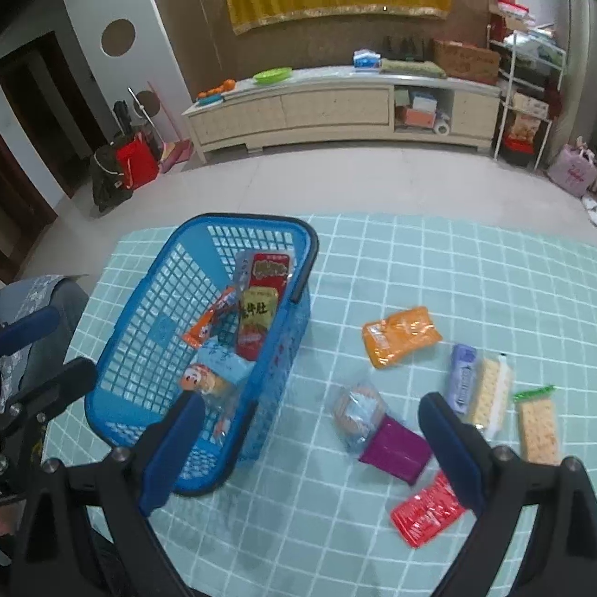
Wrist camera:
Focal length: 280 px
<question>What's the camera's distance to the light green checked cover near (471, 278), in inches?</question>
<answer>about 13.7 inches</answer>
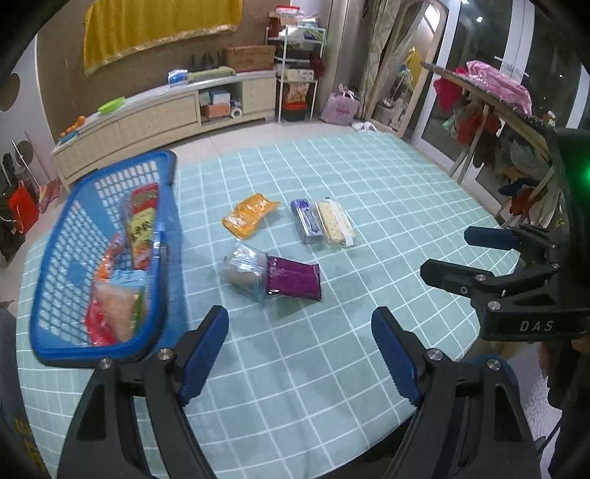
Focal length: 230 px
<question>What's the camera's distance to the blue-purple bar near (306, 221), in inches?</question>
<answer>about 12.9 inches</answer>
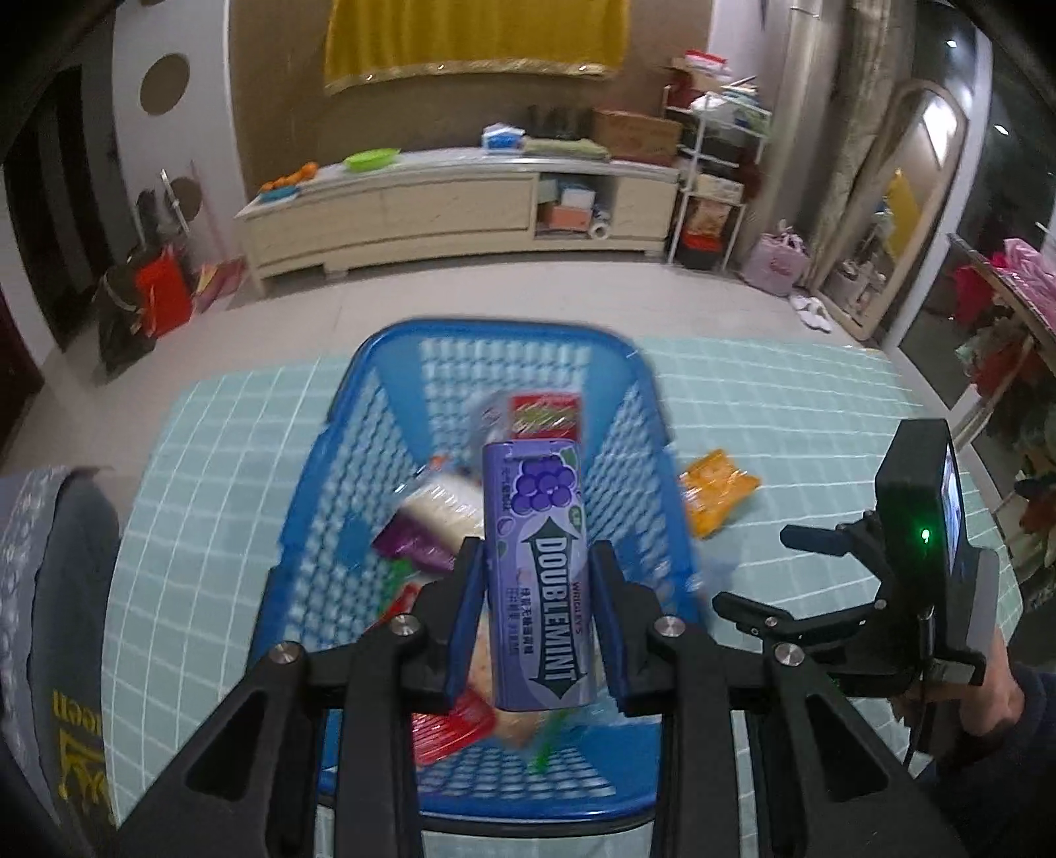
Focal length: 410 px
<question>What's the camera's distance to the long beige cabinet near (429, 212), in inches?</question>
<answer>about 48.6 inches</answer>
